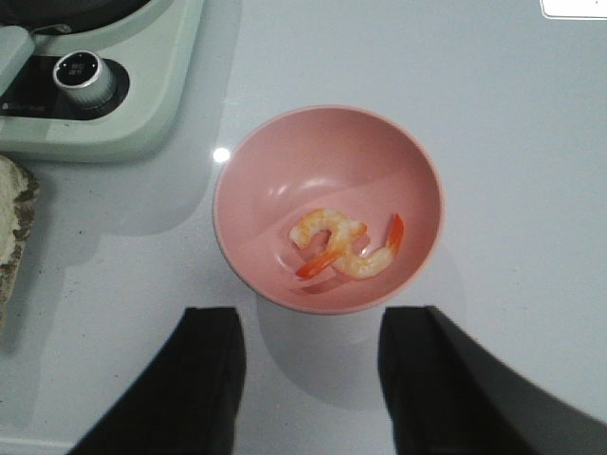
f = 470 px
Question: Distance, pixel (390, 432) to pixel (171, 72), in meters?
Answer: 0.268 m

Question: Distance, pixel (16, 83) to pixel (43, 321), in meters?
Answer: 0.162 m

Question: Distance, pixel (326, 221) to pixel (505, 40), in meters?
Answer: 0.225 m

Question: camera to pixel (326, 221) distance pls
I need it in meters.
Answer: 0.309 m

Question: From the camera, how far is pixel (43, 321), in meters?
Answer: 0.313 m

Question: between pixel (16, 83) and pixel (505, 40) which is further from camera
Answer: pixel (505, 40)

